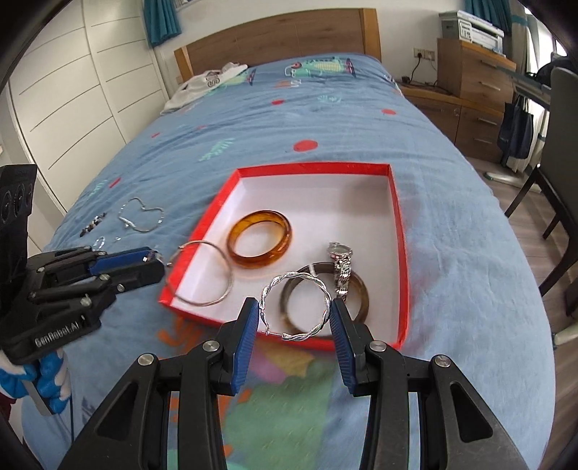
(1) What depth would a depth sensor at the camera report for the red-rimmed white box at [311, 167]? Roughly is fine. Write numbers in words.
Solution: Two hundred sixty-three millimetres
(2) What depth would a depth sensor at the camera report for point [394, 273]? Roughly is fine. Write numbers in words.
Solution: One hundred eighty-five millimetres
(3) What depth would a depth sensor at the camera report for the white garment at [206, 87]? Roughly is fine. Write numbers in words.
Solution: One thousand thirty-six millimetres
